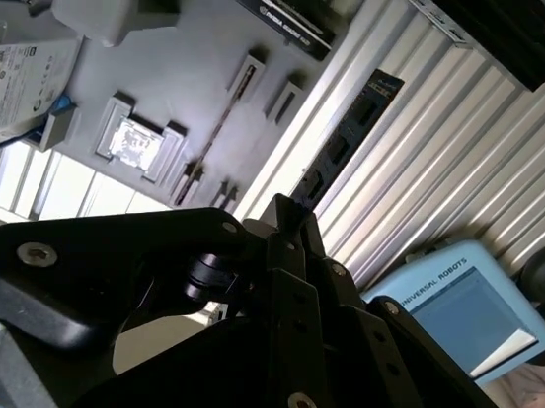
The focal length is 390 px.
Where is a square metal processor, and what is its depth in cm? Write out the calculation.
Pixel: (135, 145)
Opposite edges: (114, 134), (156, 156)
Size in pixels = √((156 - 114)² + (156 - 134)²) = 47 px
Actual size ≈ 3.8 cm
Depth = focal length · actual size / size in pixels = 390 · 3.8 / 47 = 31.5 cm
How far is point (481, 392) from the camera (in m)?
0.091
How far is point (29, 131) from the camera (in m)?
0.286
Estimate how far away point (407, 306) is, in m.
0.399
